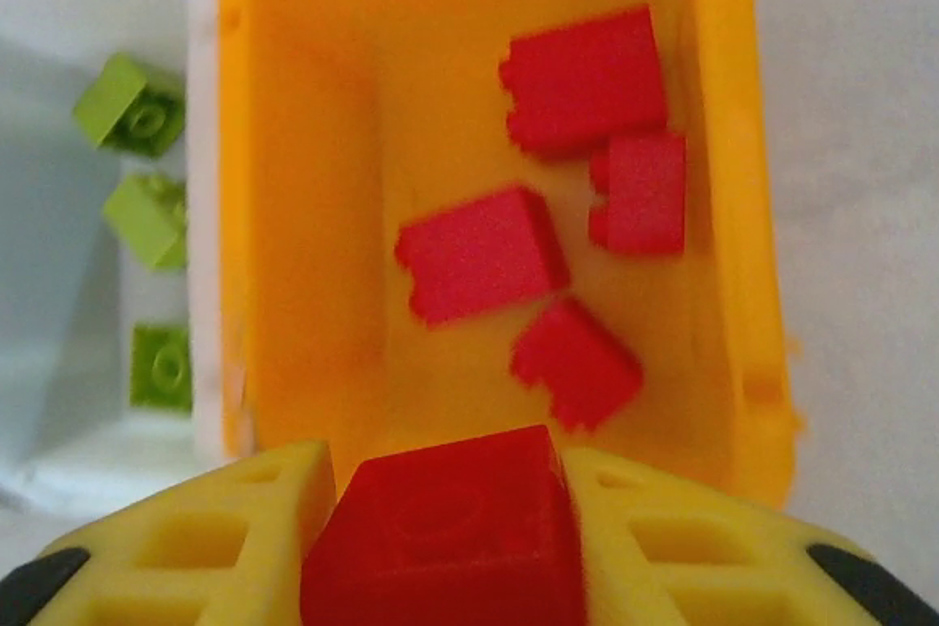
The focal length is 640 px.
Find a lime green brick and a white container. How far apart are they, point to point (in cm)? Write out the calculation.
Lime green brick: pixel (161, 367), depth ≈ 23.0 cm
White container: pixel (36, 294), depth ≈ 22.8 cm
Difference in the image plane ≈ 5.2 cm
Depth difference = 23.0 - 22.8 = 0.2 cm
Straight-line distance = sqrt(difference in the image plane^2 + depth difference^2) = sqrt(5.2^2 + 0.2^2) = 5.2 cm
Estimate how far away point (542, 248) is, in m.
0.173
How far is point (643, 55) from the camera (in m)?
0.168
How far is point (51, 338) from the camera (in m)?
0.232
